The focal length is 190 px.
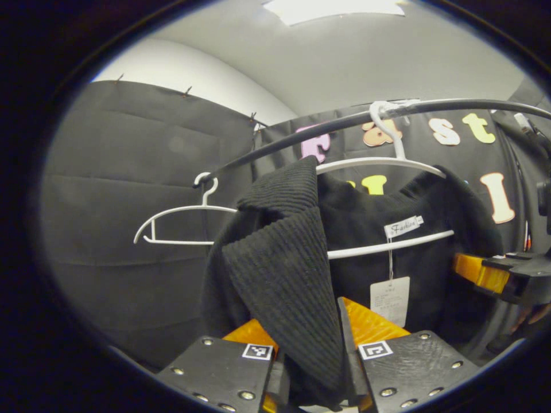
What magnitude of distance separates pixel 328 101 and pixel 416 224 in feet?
8.82

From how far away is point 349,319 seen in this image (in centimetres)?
7.5

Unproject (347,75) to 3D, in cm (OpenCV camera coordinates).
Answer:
(76.7, -186.1, 157.6)

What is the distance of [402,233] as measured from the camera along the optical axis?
168 millimetres

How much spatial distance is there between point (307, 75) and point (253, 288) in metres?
2.48

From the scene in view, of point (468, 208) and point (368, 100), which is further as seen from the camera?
point (368, 100)

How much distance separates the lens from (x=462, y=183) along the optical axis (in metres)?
0.13

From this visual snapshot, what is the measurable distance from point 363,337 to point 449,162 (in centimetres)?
102.9

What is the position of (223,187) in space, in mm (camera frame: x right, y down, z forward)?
(-312, -124, 1058)

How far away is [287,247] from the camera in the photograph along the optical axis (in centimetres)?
8.2

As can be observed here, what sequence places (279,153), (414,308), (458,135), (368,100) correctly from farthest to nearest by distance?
(368,100)
(279,153)
(458,135)
(414,308)

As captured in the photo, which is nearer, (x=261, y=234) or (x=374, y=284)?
(x=261, y=234)

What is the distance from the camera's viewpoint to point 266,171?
120.3cm

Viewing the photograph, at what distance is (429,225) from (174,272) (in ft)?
3.22

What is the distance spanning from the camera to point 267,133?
4.265 ft

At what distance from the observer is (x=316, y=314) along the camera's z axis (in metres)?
0.07

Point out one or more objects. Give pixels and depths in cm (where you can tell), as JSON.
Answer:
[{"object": "paper tag", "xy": [390, 299], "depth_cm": 15.9}, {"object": "small white label", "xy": [403, 227], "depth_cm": 16.9}, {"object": "dark rail", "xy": [346, 121], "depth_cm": 21.3}, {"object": "black ribbed knit garment", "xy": [288, 269], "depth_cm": 7.5}, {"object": "white hanger", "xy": [388, 162]}]

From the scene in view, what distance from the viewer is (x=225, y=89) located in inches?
53.12
